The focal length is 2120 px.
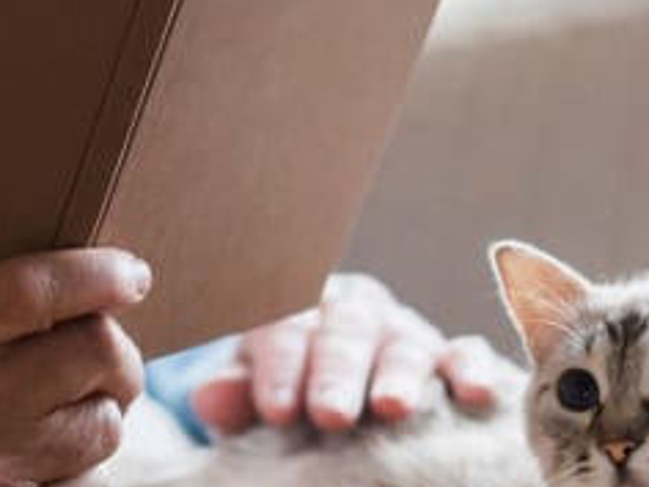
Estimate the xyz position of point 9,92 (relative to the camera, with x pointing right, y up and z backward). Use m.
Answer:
(-0.14, 0.07, -0.92)

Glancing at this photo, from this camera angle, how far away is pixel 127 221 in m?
0.96

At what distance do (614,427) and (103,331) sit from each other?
31 centimetres

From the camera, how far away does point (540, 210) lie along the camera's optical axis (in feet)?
6.51

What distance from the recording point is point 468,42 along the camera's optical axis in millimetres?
2083

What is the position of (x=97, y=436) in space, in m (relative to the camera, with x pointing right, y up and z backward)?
(-0.11, -0.09, -0.98)

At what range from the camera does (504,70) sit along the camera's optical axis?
205cm

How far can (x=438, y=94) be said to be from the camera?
2078 millimetres

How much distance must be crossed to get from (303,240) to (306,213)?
0.02 metres

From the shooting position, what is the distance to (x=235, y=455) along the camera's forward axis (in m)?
1.44

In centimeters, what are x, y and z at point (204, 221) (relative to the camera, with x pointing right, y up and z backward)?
(-6, 1, -104)

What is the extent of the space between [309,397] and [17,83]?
1.79 ft

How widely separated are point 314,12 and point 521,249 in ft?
0.78

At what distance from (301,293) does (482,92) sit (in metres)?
0.89

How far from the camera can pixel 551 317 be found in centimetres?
123

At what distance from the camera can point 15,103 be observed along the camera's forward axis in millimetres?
922

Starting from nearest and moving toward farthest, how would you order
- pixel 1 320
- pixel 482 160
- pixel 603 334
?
pixel 1 320, pixel 603 334, pixel 482 160

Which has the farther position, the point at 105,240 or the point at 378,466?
the point at 378,466

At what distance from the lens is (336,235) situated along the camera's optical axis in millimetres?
1207

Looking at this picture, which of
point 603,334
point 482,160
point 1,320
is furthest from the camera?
point 482,160

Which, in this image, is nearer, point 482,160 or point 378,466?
point 378,466

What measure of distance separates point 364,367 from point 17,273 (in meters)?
0.56
